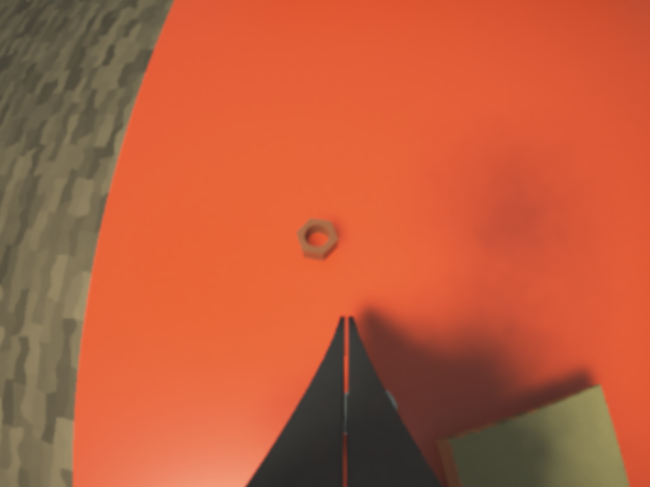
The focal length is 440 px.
pointing line of jaws within 13 millimetres of the nut no
pointing line of jaws within 50 millimetres of the surface at (433, 72) no
Does the block lie on the left-hand or right-hand side of the gripper? right
Which way is the surface at (635, 2), left or right of the gripper jaws? right
Is the surface at (590, 107) on the left or right of the gripper as seen in the photo? right
How far does the hand have to reach forward to get level with the nut? 45 millimetres
